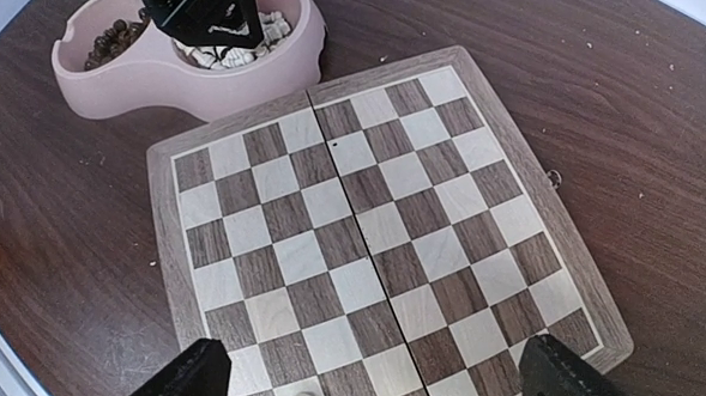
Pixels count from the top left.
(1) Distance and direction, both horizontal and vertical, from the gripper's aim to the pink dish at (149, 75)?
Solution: left: 0.199 m and up: 0.016 m
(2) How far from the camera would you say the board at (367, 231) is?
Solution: 0.266 m
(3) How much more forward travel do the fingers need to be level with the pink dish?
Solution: 0.259 m
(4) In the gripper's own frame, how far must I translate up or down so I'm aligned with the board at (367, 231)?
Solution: down: 0.071 m
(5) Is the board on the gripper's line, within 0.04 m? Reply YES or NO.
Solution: NO
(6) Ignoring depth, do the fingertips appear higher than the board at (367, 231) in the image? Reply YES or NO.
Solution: NO
